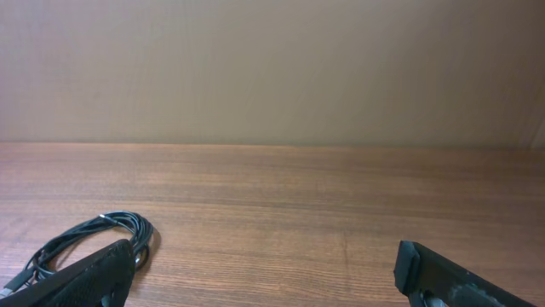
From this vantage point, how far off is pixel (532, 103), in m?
Roughly 0.564 meters
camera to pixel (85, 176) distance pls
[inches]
Roughly 20.8 inches
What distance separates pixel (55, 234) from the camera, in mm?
Roughly 383 millimeters
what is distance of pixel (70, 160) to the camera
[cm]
Roughly 59.6 centimeters
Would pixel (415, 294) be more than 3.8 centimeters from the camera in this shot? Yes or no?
Yes
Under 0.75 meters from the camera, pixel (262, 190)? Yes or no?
Yes
